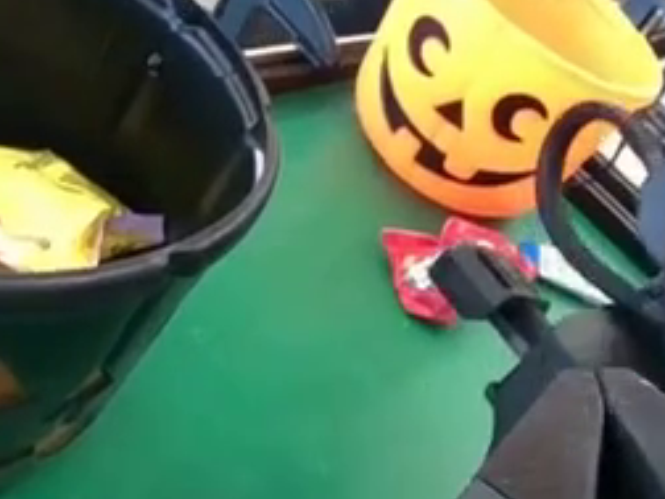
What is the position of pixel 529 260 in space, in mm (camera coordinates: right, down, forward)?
(127, 7, 543)

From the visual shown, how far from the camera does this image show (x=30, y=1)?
12.86 inches

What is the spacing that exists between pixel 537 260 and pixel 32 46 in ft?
1.068

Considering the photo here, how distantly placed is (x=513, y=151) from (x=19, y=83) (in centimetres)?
25.7

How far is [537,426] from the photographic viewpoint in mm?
84

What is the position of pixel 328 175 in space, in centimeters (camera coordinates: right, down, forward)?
(0.0, -4.3, 51.5)

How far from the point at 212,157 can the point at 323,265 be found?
16.3 cm

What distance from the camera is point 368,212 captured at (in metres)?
0.507

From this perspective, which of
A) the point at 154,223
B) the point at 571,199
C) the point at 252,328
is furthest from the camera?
the point at 571,199

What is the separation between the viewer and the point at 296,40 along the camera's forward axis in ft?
1.887

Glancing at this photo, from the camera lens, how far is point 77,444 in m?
0.333

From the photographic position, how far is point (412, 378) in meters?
0.428

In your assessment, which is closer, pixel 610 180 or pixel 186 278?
pixel 186 278

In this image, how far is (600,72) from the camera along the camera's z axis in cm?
55.5

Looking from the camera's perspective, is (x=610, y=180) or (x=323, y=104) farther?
(x=610, y=180)

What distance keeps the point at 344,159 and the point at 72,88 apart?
0.218 m

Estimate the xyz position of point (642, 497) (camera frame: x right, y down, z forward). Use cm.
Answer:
(2.8, 2.3, 7.5)

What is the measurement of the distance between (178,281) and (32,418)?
2.46 inches

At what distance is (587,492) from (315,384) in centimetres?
33.4

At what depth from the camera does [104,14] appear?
1.069 ft

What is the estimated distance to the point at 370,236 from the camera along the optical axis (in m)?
0.492

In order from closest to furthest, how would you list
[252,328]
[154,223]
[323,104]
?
[154,223] < [252,328] < [323,104]
